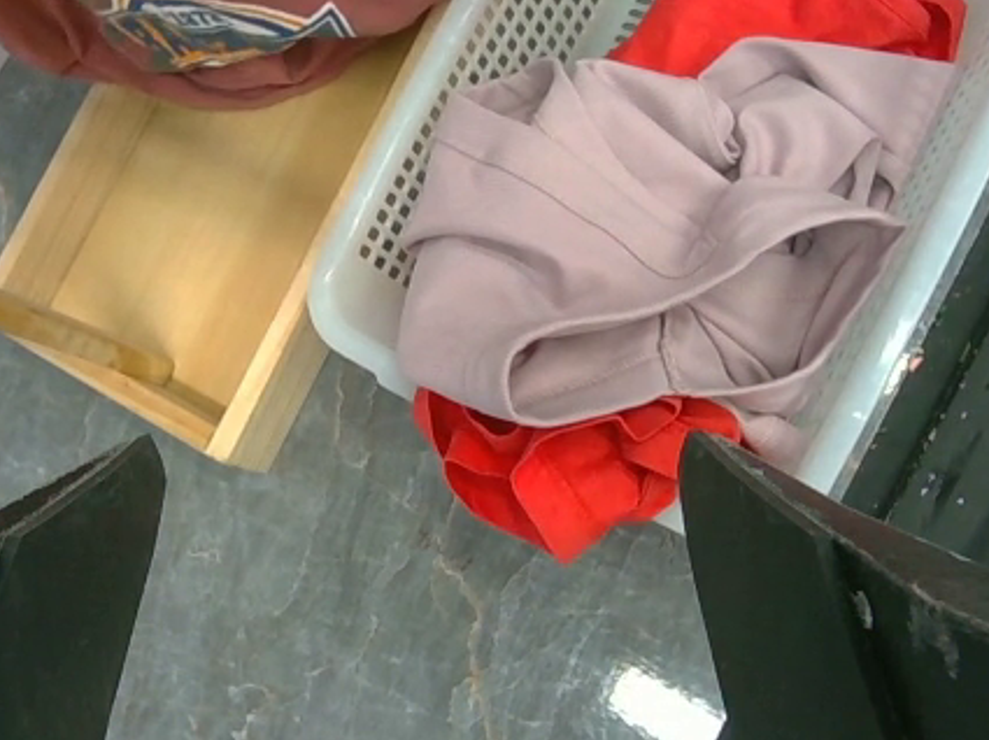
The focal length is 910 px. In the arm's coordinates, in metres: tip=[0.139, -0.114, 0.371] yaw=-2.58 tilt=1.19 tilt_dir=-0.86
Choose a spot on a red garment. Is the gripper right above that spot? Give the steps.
Red garment: pixel (561, 485)
Going straight down, the gripper lands at: (669, 557)
Offset right in the image ≈ -0.026 m
Offset up in the image ≈ 0.024 m
Image right, in the arm's axes = (cos(yaw), sin(yaw)) = (cos(-2.58), sin(-2.58)) = (-0.846, -0.533)
Image up, in the arm's axes = (-sin(yaw), cos(yaw)) = (0.533, -0.846)
Move = offset right × image right + offset up × image up = -0.026 × (-0.846, -0.533) + 0.024 × (0.533, -0.846) = (0.035, -0.006) m
Target = tip + move = (0.139, -0.114) + (0.035, -0.006) = (0.174, -0.120) m
Distance to move = √(0.035² + (-0.006)²) = 0.036 m
Lined up (within 0.02 m)? 0.036 ≥ 0.02, so no
